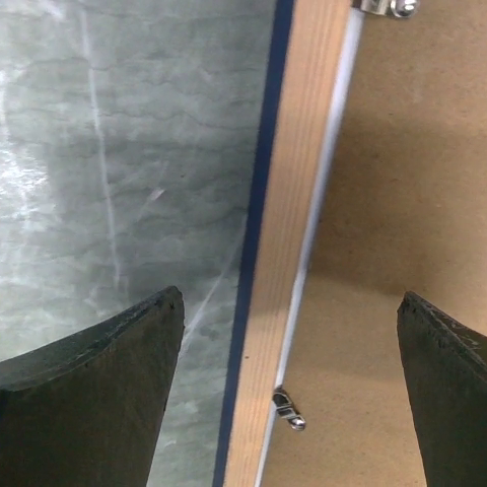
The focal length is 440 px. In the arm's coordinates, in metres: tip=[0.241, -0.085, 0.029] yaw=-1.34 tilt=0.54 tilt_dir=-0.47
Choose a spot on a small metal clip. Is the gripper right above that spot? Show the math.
Small metal clip: pixel (286, 411)
Spot straight below the gripper: (277, 276)
Gap right in the image ≈ 0.002 m
Gap up in the image ≈ -0.070 m
Image right, in the arm's axes = (cos(yaw), sin(yaw)) = (cos(-1.34), sin(-1.34)) = (0.229, -0.973)
Image up, in the arm's axes = (-sin(yaw), cos(yaw)) = (0.973, 0.229)
Move = gap right · image right + gap up · image up = 0.002 · (0.229, -0.973) + (-0.070) · (0.973, 0.229) = (-0.068, -0.018) m
Goal = tip + move = (0.241, -0.085) + (-0.068, -0.018) = (0.173, -0.103) m
Distance to move = √((-0.068)² + (-0.018)²) = 0.070 m
Lined up (within 0.02 m)? 0.070 ≥ 0.02, so no
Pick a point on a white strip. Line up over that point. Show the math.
White strip: pixel (355, 22)
Spot straight below the gripper: (277, 276)
Gap right in the image ≈ 0.024 m
Gap up in the image ≈ 0.084 m
Image right, in the arm's axes = (cos(yaw), sin(yaw)) = (cos(-1.34), sin(-1.34)) = (0.229, -0.973)
Image up, in the arm's axes = (-sin(yaw), cos(yaw)) = (0.973, 0.229)
Move = gap right · image right + gap up · image up = 0.024 · (0.229, -0.973) + 0.084 · (0.973, 0.229) = (0.087, -0.004) m
Goal = tip + move = (0.241, -0.085) + (0.087, -0.004) = (0.328, -0.089) m
Distance to move = √(0.087² + (-0.004)²) = 0.087 m
Lined up to begin with (within 0.02 m)? 0.087 ≥ 0.02, so no
